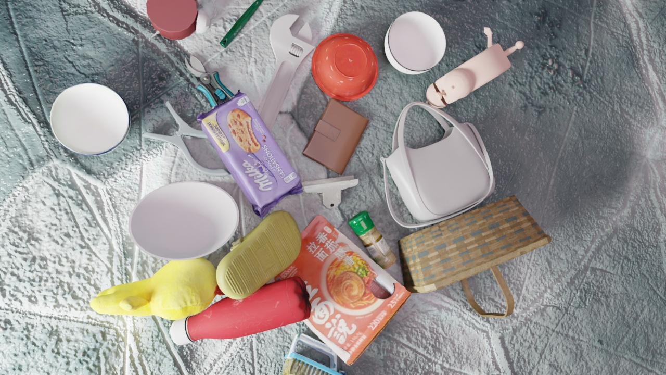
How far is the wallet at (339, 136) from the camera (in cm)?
89.2
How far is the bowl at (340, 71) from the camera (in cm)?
88.6
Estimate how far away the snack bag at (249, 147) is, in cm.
82.0
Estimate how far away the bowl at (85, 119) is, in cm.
78.9
